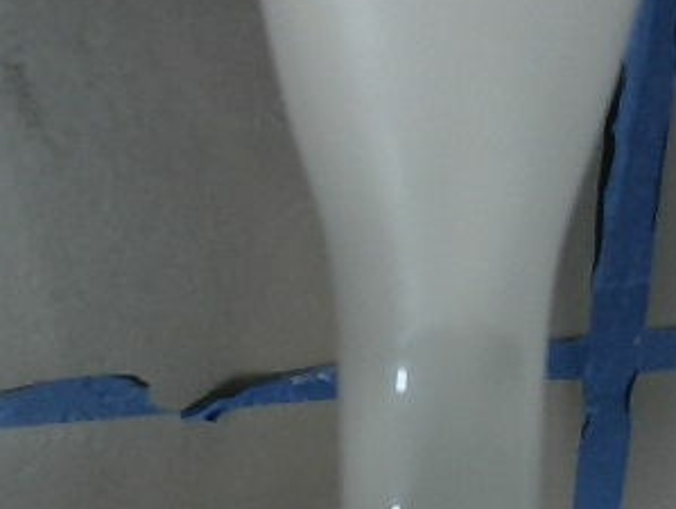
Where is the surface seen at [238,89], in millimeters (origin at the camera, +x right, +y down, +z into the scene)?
(-15, -24, 156)

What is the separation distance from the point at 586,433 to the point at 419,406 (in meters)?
0.081

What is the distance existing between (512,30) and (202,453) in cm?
10.9

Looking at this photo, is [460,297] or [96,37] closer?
[460,297]

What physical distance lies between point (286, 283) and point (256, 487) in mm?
48

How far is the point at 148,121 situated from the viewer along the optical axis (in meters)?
0.158

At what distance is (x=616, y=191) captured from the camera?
0.169 meters

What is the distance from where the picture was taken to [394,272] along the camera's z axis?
12.9cm

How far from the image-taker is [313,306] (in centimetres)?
17.8

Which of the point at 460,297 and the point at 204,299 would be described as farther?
the point at 204,299

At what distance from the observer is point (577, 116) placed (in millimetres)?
129

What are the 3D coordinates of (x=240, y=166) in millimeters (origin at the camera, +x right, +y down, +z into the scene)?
(-15, -14, 163)

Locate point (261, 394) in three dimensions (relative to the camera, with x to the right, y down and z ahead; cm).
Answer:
(-1.4, 2.5, 18.8)

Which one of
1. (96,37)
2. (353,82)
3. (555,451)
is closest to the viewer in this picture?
(353,82)

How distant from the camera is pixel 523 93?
123mm

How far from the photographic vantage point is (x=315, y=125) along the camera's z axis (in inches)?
5.13

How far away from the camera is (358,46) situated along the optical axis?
0.400 ft

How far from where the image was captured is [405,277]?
12.8 centimetres

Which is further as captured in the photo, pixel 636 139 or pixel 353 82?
pixel 636 139

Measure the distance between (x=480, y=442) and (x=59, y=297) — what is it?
80 millimetres

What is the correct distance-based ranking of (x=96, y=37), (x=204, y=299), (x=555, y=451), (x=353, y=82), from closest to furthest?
(x=353, y=82) → (x=96, y=37) → (x=204, y=299) → (x=555, y=451)

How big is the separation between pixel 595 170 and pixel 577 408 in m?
0.050

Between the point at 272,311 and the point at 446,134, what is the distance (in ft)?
0.213
